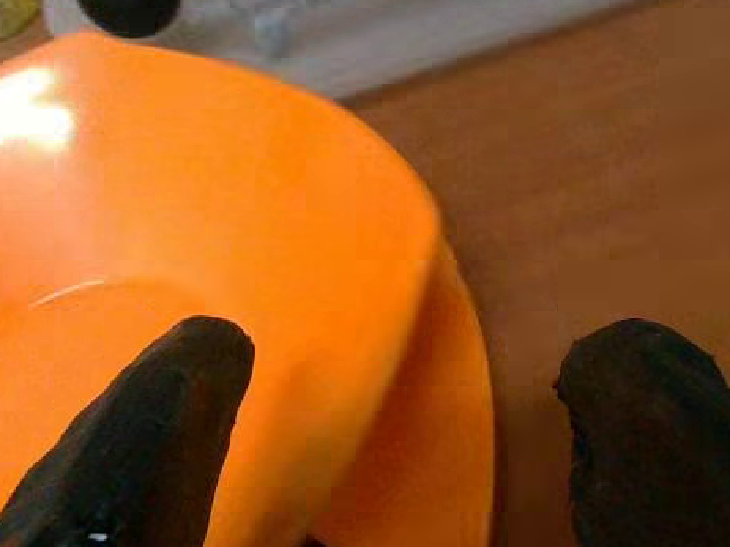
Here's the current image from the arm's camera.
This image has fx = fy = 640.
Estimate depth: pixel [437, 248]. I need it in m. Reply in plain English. Pixel [437, 248] appears at a camera distance of 0.125 metres.
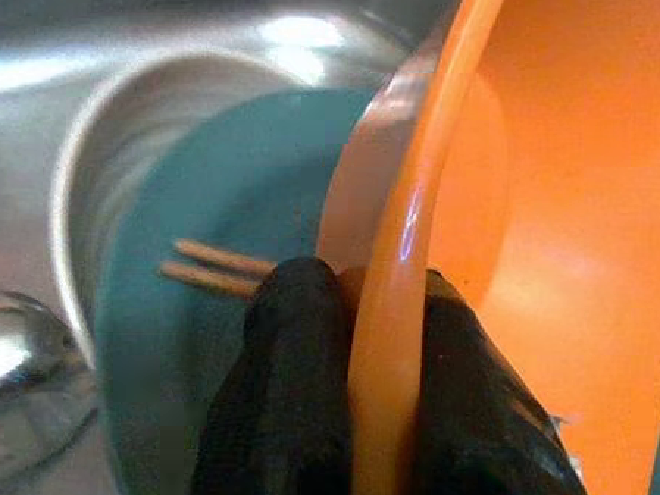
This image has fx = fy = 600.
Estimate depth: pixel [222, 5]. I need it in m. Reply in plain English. Pixel [222, 5] appears at a camera distance of 0.306 metres.
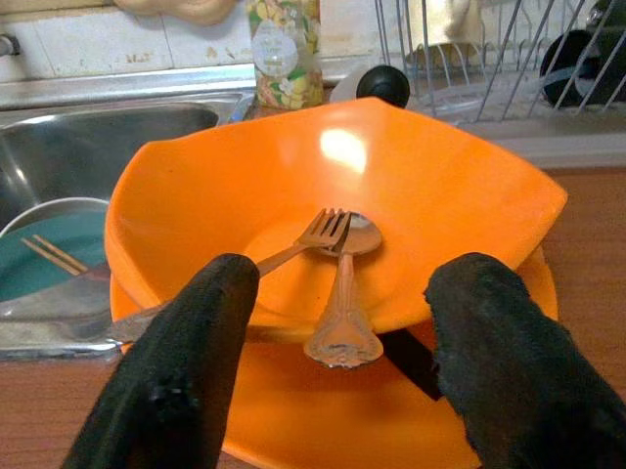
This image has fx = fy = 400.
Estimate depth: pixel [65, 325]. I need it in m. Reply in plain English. Pixel [65, 325] appears at a camera distance of 0.203 metres.
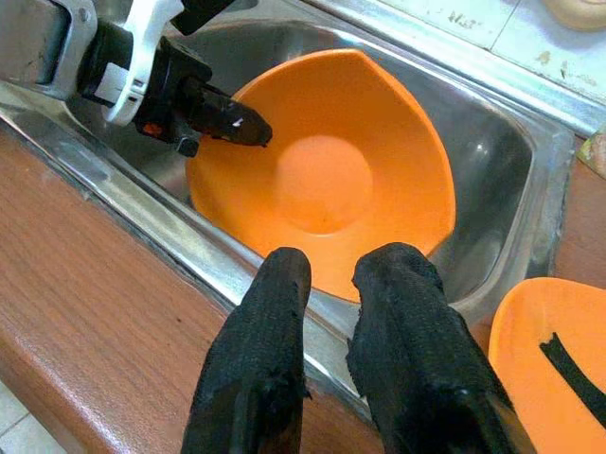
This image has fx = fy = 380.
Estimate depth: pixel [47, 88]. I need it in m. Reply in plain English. Pixel [47, 88] appears at a camera distance of 0.213 metres.
